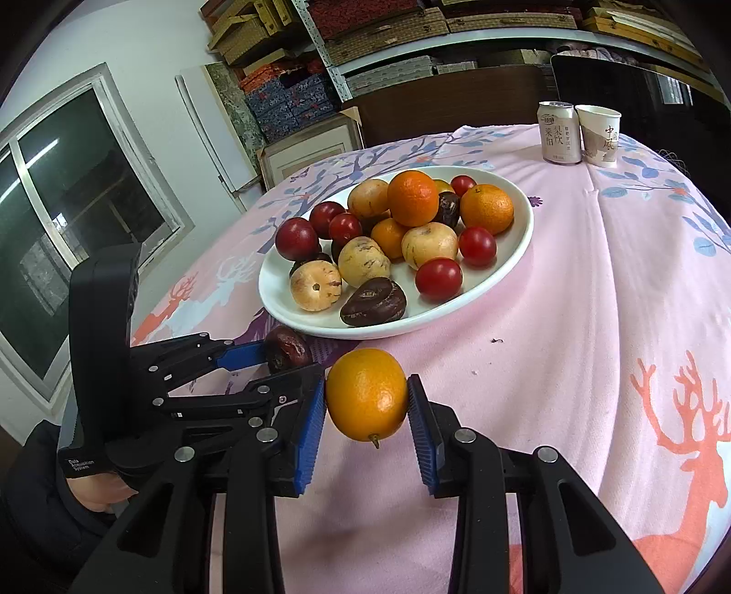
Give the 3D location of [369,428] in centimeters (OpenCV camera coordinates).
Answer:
(0.1, 4.5, 10.1)

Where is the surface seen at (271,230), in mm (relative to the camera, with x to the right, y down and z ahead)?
(-161, -136, 437)

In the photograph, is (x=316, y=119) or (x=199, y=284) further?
(x=316, y=119)

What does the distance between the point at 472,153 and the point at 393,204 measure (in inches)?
11.85

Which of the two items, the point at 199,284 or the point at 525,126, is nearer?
the point at 199,284

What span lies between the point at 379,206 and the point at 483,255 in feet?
0.307

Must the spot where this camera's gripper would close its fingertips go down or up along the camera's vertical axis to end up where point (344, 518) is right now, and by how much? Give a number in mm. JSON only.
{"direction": "down", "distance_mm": 71}

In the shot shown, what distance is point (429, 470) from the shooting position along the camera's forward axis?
6.9 cm

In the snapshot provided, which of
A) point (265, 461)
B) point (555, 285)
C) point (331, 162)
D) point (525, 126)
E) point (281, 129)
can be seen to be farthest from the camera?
point (281, 129)

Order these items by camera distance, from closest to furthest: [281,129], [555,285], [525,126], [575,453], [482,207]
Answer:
[575,453] < [555,285] < [482,207] < [525,126] < [281,129]

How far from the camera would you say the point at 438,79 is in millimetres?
817

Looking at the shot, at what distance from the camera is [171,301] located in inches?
15.56

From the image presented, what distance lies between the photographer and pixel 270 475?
6.2 centimetres

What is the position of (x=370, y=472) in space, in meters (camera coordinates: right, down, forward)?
(0.002, 0.086, 0.134)

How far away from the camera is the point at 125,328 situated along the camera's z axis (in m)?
0.085

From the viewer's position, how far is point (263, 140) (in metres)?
1.402

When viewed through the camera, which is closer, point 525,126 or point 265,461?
point 265,461

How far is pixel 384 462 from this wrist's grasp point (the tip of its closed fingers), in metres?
0.046

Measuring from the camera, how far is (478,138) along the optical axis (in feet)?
1.412

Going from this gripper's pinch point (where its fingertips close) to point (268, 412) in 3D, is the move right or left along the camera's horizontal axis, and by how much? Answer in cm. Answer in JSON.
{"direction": "left", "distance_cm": 5.3}

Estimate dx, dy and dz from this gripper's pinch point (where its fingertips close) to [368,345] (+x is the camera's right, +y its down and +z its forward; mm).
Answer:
(0, -13, 69)

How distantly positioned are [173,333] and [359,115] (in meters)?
1.195

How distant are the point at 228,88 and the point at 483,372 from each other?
1831 mm

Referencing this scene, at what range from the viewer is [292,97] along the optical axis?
1.143 meters

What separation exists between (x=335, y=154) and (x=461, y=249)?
1.220 metres

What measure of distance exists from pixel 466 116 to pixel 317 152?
718mm

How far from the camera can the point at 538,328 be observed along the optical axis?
6.07 inches
